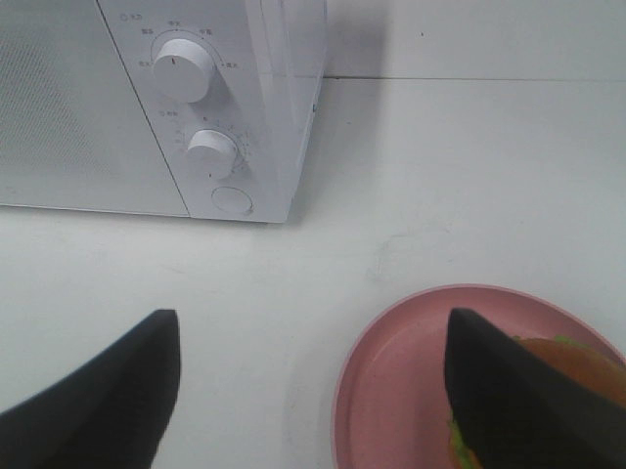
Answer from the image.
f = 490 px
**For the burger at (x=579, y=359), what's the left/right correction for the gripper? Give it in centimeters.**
That's 14.5 centimeters right.

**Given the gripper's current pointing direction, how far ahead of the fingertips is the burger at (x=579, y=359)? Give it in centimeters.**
Still 11.5 centimeters.

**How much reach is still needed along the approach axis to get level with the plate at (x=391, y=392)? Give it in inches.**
7.2 inches in the pointing direction.

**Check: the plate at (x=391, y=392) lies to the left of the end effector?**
No

